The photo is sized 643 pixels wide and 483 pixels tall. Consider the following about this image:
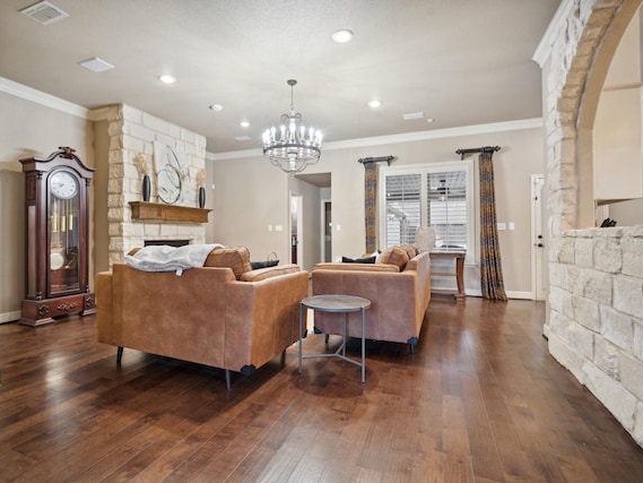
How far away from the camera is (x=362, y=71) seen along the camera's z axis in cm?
387

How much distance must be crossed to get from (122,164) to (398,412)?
4.67 m

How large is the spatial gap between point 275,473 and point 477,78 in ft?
14.3

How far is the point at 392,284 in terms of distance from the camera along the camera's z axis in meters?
2.96

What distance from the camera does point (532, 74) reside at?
4068 mm

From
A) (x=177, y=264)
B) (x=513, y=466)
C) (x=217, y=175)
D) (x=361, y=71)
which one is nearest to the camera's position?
(x=513, y=466)

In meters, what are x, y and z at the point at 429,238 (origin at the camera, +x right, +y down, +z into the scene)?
(1.75, -0.05, 5.83)

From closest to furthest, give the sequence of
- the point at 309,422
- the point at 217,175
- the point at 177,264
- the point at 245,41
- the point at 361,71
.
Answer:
the point at 309,422
the point at 177,264
the point at 245,41
the point at 361,71
the point at 217,175

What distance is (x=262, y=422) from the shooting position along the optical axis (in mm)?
1894

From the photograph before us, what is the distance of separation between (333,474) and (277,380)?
3.41ft

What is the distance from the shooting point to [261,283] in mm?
2328

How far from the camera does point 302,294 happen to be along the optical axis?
2.97 metres

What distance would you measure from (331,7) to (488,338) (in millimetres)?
3257

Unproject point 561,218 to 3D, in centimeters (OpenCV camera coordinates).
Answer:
(193, -18, 295)

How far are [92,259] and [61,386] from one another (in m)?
3.27

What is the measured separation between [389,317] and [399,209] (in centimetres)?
363

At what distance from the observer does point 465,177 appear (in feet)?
19.6

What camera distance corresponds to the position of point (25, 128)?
4.20 metres

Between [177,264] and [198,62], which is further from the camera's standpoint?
[198,62]

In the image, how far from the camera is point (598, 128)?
3058mm

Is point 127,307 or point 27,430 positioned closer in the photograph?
point 27,430

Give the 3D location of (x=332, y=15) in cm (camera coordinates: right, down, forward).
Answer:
(9, -181, 284)

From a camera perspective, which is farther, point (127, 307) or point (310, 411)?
point (127, 307)
